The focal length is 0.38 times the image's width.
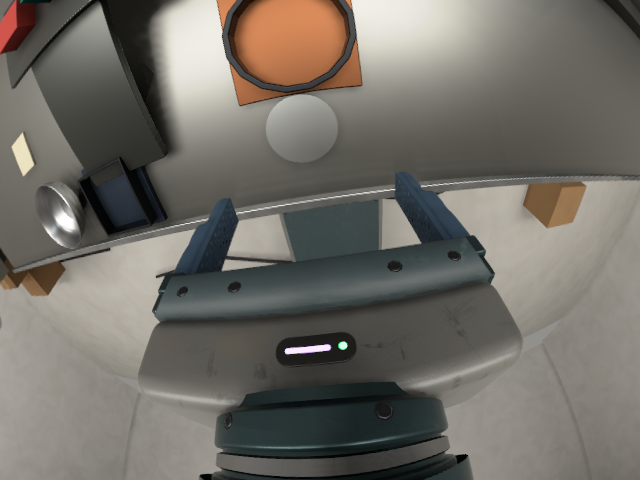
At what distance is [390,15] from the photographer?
0.197 m

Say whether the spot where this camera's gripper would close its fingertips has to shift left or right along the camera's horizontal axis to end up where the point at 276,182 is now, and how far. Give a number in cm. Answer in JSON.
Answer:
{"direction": "left", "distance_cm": 5.7}

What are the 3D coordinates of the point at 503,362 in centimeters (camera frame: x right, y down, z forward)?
(4.5, 3.0, 4.3)

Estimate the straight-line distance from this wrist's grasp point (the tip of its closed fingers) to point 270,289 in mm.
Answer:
101

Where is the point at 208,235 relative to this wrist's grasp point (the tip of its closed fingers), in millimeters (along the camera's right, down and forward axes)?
(-56, 27, -37)

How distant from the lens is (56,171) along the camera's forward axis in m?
0.262

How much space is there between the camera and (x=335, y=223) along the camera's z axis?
1.031m

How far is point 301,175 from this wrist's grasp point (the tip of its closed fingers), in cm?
18.2

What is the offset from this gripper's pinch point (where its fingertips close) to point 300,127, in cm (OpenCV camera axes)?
(-2.0, -11.0, 12.0)

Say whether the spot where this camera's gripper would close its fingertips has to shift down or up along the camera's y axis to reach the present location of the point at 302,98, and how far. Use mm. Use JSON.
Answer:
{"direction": "up", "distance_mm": 139}

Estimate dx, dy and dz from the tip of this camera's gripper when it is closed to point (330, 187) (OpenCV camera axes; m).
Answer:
(0.019, -0.046, 0.184)

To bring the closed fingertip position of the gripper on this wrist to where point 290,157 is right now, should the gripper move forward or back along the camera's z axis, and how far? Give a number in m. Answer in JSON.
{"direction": "forward", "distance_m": 0.144}

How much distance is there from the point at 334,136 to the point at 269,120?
8.4 centimetres

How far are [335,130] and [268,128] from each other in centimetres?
8.4

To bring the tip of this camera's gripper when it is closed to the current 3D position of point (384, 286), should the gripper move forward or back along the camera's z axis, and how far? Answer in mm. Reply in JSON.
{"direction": "back", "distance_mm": 95}

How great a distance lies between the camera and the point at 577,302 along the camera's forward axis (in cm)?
262.4

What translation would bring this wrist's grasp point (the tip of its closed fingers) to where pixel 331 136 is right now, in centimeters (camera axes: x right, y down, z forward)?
(1.9, -10.1, 13.0)

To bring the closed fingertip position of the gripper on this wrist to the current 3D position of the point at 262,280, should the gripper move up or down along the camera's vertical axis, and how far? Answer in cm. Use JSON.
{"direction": "down", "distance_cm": 4.2}

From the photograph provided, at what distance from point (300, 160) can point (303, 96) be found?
0.085m

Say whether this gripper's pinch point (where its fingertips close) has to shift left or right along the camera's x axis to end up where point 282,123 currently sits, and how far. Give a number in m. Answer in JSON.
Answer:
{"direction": "left", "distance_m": 0.042}
